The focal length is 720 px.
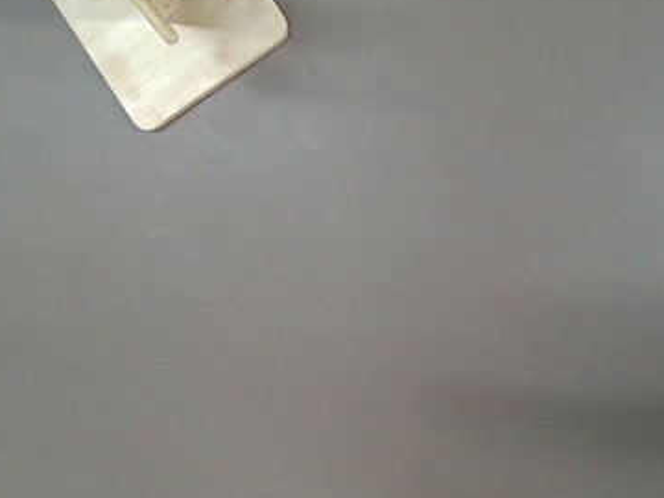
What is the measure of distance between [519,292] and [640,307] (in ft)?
0.352

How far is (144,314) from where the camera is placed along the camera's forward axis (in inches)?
26.16

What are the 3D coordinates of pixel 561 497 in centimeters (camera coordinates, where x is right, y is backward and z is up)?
(21.0, -63.1, -22.7)

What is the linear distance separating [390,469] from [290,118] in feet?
1.081

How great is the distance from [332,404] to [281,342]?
0.244 ft

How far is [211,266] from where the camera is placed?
0.655m

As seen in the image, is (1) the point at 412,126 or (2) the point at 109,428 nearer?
(1) the point at 412,126

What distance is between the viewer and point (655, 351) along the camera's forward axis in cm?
61.4

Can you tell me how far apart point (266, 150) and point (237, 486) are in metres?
0.312

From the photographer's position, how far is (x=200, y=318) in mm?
659

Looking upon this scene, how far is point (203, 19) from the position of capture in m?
0.633

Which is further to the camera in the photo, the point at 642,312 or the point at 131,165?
the point at 131,165

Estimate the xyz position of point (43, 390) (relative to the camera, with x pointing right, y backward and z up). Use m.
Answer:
(-0.272, -0.681, -0.134)

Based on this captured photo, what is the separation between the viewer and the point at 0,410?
2.254 feet

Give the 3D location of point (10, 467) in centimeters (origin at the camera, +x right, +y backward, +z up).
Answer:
(-31.0, -69.0, -21.1)

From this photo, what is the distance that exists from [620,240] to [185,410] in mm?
422

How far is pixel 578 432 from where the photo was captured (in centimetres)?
62.6

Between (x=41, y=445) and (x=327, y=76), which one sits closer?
(x=327, y=76)

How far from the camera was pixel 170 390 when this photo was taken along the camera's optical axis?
26.24 inches

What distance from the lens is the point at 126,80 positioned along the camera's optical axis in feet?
2.109

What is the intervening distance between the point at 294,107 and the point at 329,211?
0.312ft
